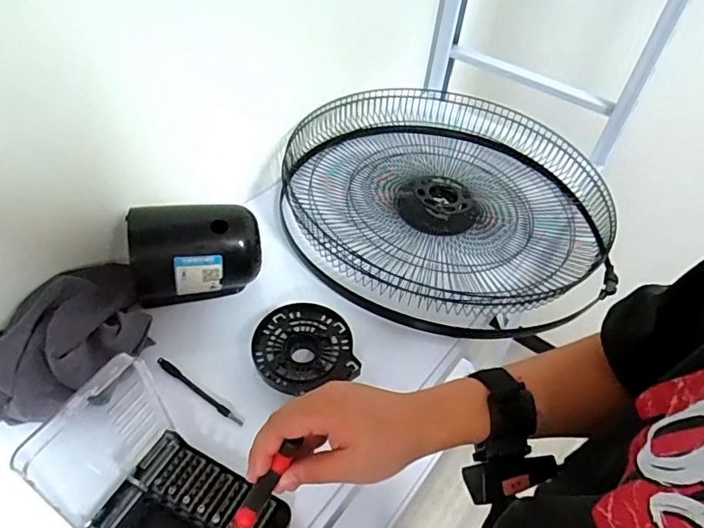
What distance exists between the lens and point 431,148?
2.932 feet

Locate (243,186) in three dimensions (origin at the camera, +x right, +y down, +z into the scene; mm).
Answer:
(-339, -243, 1559)

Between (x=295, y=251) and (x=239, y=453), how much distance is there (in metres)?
0.29

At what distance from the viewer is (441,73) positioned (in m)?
1.21

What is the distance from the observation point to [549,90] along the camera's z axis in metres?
0.94

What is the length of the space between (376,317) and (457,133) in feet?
1.55

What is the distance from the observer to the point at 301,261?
69.6cm

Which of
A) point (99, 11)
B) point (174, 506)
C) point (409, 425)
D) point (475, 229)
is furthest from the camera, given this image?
point (99, 11)

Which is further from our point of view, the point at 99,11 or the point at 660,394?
the point at 99,11

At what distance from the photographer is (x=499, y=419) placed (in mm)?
387

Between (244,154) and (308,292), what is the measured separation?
92.9cm

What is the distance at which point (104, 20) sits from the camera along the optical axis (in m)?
1.21

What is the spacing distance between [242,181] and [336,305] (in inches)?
38.79

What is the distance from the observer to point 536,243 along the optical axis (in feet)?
2.48

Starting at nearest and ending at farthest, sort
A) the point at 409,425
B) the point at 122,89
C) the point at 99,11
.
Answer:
the point at 409,425, the point at 99,11, the point at 122,89

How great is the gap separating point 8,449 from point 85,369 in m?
0.10

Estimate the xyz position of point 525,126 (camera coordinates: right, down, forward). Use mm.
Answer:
(315, -250, 906)

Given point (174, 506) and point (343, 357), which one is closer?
point (174, 506)

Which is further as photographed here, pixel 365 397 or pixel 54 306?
pixel 54 306

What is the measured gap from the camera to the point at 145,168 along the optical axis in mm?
1484

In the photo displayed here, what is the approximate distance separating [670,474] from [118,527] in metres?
0.44

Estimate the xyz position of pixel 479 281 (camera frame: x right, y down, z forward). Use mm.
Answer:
(180, 24, 705)

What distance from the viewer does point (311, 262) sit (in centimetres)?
68.6
